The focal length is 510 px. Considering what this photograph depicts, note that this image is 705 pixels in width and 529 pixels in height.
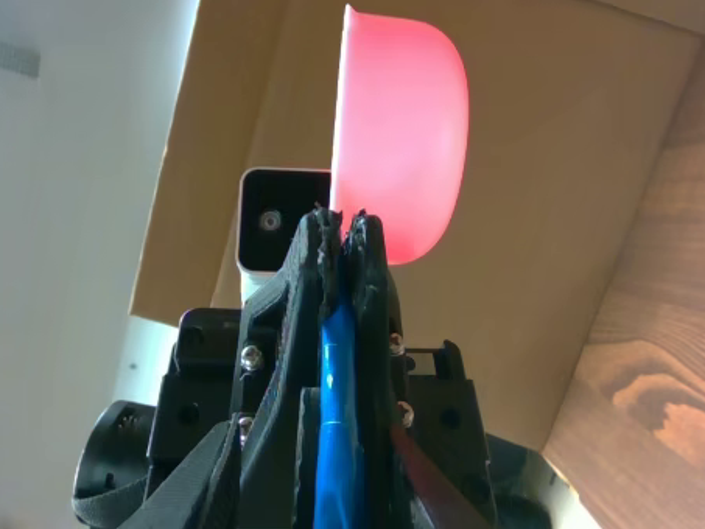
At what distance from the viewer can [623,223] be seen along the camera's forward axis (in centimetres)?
81.5

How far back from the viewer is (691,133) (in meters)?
0.739

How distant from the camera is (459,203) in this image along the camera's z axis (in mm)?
804

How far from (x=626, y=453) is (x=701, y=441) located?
0.119 meters

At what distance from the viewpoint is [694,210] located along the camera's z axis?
2.259 feet

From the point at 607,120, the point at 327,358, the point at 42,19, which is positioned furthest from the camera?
the point at 42,19

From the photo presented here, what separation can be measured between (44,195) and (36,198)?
0.038 m

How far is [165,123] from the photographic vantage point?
77.84 inches

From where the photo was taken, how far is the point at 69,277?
2099mm

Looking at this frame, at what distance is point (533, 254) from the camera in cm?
81.8

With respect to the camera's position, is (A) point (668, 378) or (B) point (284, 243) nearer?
(B) point (284, 243)

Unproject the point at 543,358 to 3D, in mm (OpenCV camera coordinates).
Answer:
(308, 153, 847)

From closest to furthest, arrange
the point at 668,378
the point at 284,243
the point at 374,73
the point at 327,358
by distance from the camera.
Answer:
the point at 327,358, the point at 374,73, the point at 284,243, the point at 668,378

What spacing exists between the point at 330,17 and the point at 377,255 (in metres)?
0.783

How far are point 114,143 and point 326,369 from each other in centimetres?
219.5

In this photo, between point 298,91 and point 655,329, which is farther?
point 298,91

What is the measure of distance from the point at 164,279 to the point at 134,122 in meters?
1.386

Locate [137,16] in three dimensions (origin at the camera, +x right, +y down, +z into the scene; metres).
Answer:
(-0.839, -0.971, 1.887)

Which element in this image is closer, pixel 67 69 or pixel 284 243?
pixel 284 243

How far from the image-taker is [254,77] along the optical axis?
2.641 feet

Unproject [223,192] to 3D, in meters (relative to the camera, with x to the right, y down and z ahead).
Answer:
(-0.220, -0.123, 0.841)

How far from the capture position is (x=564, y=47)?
76.1cm

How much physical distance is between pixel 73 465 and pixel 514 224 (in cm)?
238.9
